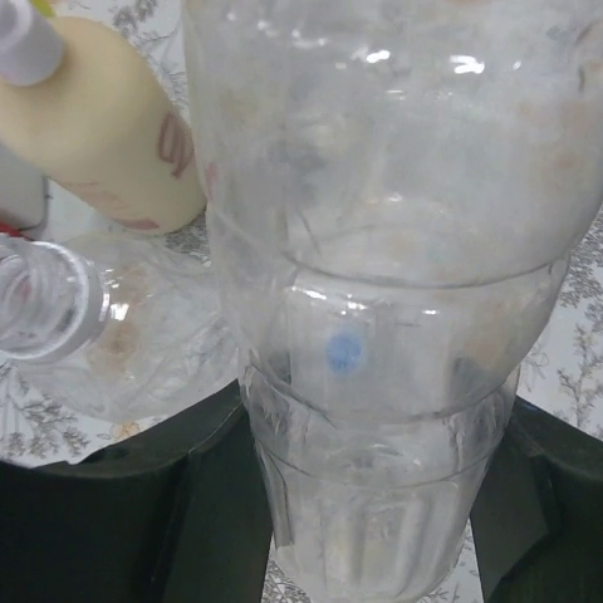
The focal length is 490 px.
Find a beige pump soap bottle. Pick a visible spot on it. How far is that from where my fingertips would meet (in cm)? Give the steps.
Where the fingertips would meet: pixel (371, 365), depth ≈ 14.9 cm
Beige pump soap bottle: pixel (77, 103), depth ≈ 21.4 cm
Forward = object depth - fingertip depth = 21.4 - 14.9 = 6.5 cm
Right of the fingertips ≈ -13.0 cm
Down from the fingertips ≈ -10.7 cm
Distance = sqrt(forward^2 + right^2 + down^2) = sqrt(6.5^2 + (-13.0)^2 + (-10.7)^2) = 18.0 cm
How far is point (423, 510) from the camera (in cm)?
6.6
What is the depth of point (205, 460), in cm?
7.9
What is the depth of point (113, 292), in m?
0.140
